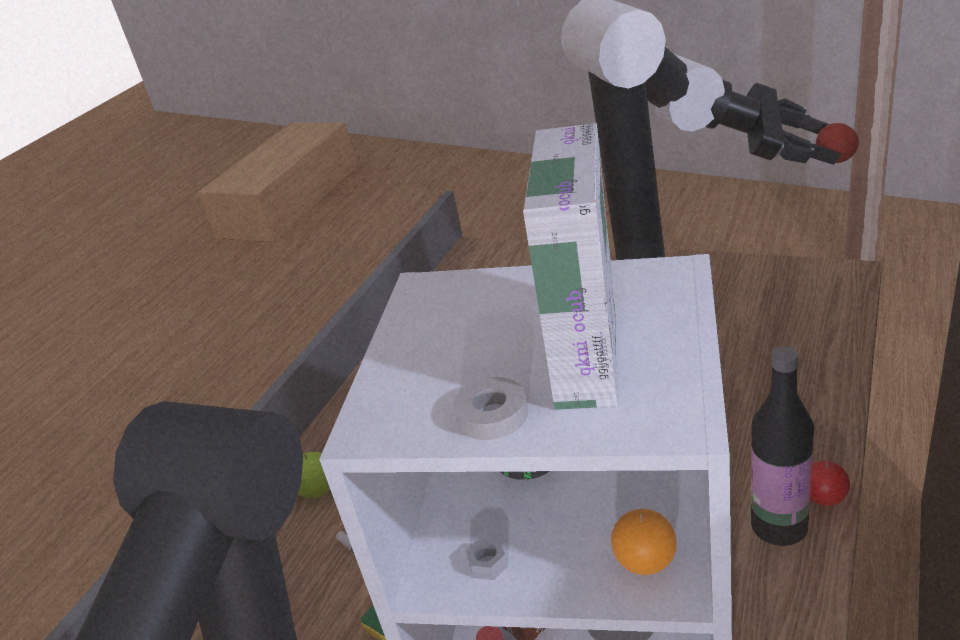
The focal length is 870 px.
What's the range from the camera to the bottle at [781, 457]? Roughly 109.7 cm
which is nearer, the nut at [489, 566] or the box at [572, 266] The box
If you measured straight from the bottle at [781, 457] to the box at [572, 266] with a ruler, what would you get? Roughly 54.4 cm
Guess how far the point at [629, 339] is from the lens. Roughly 86.2 cm
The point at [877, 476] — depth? Roughly 209.0 cm
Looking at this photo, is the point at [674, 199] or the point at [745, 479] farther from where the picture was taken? The point at [674, 199]
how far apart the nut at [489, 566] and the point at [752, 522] Roughly 47.6 cm
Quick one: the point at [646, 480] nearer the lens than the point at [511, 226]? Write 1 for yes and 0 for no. 1
